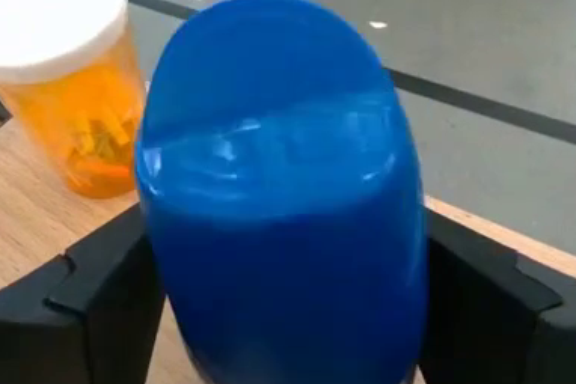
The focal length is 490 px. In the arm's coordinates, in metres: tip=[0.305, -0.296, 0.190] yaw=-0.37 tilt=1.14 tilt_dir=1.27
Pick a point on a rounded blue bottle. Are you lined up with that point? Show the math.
Rounded blue bottle: at (273, 184)
Spot straight below the gripper: (280, 210)
Offset right in the image: about 0.000 m
Offset up in the image: about -0.022 m, ignoring height (the point only appears above the landing spot because of the viewpoint)
Image right, in the arm's axes = (cos(yaw), sin(yaw)) = (cos(-0.37), sin(-0.37)) = (0.932, -0.362)
Image up, in the arm's axes = (-sin(yaw), cos(yaw)) = (0.362, 0.932)
Move = offset right * image right + offset up * image up = 0.000 * (0.932, -0.362) + (-0.022) * (0.362, 0.932) = (-0.008, -0.021) m
Target = tip + move = (0.305, -0.296) + (-0.008, -0.021) = (0.297, -0.317) m
Length of the move = sqrt((-0.008)^2 + (-0.021)^2) = 0.022 m
Lined up (within 0.02 m)? 0.022 >= 0.02, so no
